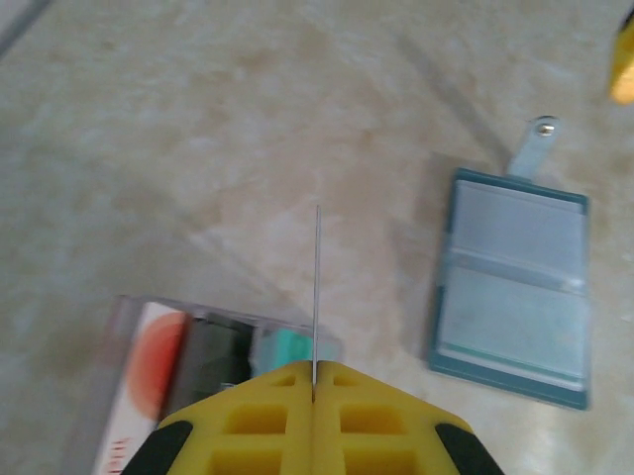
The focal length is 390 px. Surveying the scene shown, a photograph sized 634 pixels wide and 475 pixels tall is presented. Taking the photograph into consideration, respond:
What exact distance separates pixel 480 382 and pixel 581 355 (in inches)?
2.76

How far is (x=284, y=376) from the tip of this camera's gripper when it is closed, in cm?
1.4

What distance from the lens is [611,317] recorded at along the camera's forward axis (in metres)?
0.269

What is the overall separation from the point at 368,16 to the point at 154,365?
1.213 feet

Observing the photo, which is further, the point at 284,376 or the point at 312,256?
the point at 312,256

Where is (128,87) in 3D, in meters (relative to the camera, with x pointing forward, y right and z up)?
(0.344, -0.162, 0.137)

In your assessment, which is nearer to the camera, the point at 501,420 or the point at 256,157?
the point at 501,420

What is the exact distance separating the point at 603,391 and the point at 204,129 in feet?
1.141

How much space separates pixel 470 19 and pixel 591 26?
0.120 metres

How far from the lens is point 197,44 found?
1.201 feet

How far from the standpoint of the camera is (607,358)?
10.16 inches

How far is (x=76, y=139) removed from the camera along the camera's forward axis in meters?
0.322

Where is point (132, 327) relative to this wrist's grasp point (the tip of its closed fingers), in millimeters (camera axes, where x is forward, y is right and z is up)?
(91, -86, -7)

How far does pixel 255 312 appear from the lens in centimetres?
26.8

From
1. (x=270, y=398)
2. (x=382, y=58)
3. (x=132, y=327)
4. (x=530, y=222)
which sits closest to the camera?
(x=270, y=398)

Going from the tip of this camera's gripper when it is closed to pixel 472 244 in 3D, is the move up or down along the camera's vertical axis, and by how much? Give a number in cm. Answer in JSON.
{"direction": "up", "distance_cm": 3.1}

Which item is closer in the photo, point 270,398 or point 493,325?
point 270,398

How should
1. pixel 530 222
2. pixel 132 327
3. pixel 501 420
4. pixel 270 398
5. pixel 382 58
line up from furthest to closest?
pixel 382 58, pixel 530 222, pixel 501 420, pixel 132 327, pixel 270 398

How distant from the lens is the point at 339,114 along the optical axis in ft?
1.100

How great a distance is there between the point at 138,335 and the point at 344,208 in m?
0.173

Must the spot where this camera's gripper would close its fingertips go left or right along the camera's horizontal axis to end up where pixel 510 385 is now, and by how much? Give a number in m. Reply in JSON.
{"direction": "right", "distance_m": 0.126}

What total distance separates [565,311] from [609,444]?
0.271ft

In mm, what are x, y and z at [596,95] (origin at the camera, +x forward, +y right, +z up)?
(348, 259, 131)

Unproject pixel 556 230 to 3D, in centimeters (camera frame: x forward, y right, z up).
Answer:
(28.5, 18.1, 0.8)

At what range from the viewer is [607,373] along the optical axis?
0.835ft

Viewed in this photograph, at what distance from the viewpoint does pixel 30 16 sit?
15.00 inches

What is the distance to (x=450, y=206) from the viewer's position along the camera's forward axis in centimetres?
29.8
